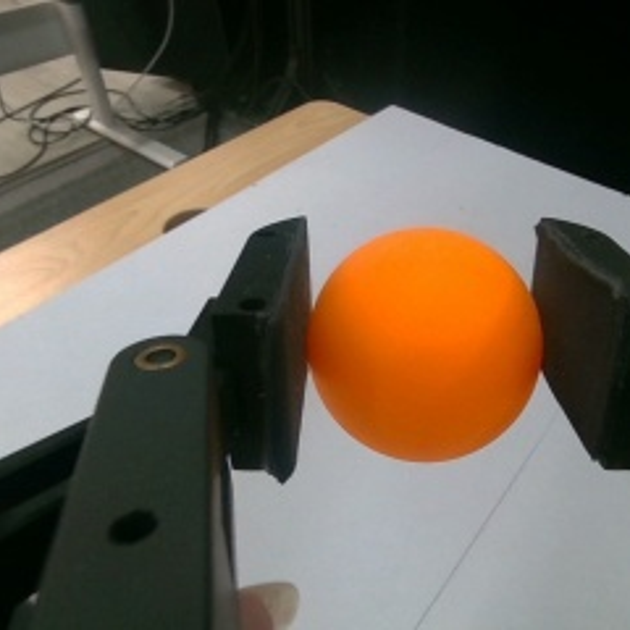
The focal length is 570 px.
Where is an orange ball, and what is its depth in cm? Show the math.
Position in the image: (426, 339)
Edge pixels: (343, 263), (506, 426)
Size in the image = √((506 − 343)² + (426 − 263)²) = 231 px
Real size ≈ 4.4 cm
Distance from the camera = focal length × real size ÷ size in the image = 570 × 4.4 ÷ 231 = 10.9 cm
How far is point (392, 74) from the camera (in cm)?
153.4
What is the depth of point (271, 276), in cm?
9.1
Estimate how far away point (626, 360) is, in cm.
8.3
